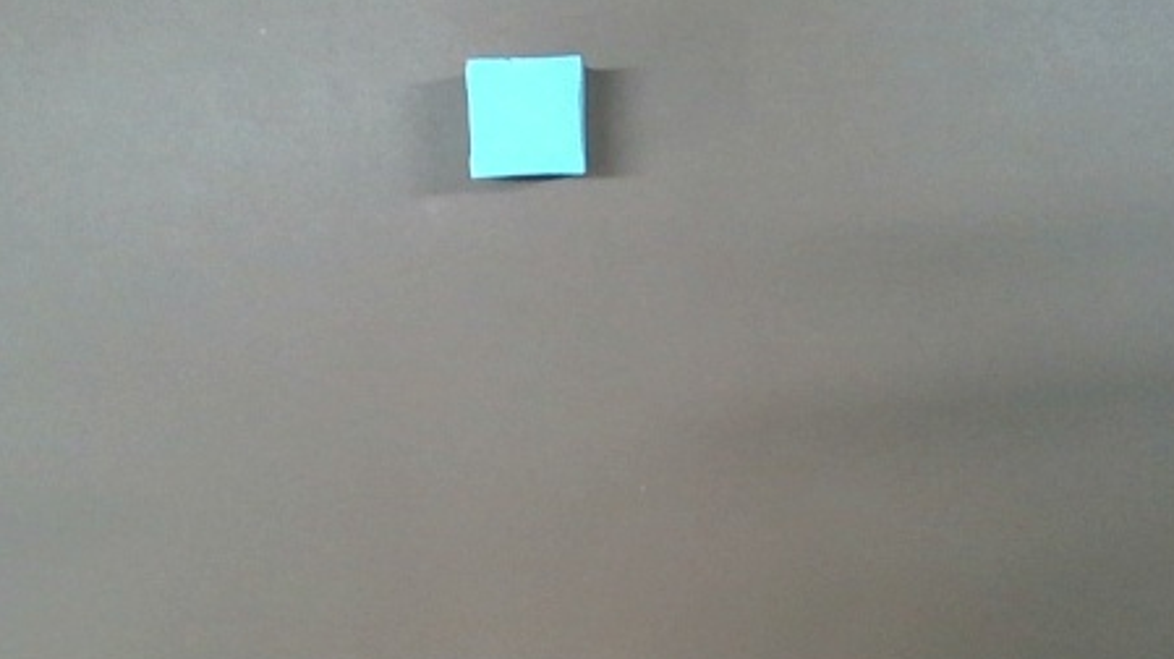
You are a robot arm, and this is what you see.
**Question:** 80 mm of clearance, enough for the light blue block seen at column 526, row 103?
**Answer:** Yes

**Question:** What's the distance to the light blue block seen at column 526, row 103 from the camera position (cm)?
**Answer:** 51.9

